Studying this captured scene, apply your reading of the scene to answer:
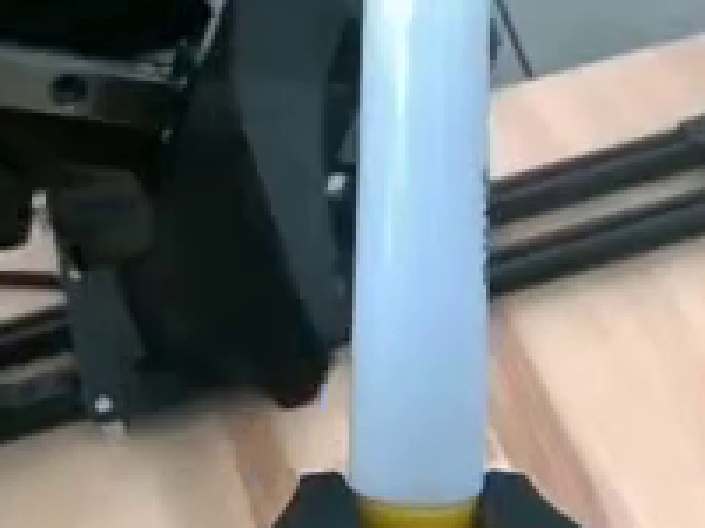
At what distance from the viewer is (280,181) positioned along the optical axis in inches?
6.97

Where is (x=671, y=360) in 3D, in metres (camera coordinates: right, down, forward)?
(0.167, 0.052, 0.606)

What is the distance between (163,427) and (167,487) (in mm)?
39

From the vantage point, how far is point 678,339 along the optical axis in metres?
0.616

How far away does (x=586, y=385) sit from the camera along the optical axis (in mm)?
600

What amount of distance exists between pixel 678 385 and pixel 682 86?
0.238 metres

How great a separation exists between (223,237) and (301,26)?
0.040 meters

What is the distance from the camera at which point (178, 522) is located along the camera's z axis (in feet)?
1.843

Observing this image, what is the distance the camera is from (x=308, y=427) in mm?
596

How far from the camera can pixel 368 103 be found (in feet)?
0.342

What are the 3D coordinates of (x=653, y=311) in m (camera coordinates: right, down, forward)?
(0.164, 0.027, 0.631)

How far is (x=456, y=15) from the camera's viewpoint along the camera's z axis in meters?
0.103

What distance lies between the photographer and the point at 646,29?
2261 millimetres

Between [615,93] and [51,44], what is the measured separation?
0.605 metres

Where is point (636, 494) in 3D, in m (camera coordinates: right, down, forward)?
(0.136, 0.111, 0.550)

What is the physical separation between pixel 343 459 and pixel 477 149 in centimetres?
48.9

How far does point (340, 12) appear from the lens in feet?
0.665
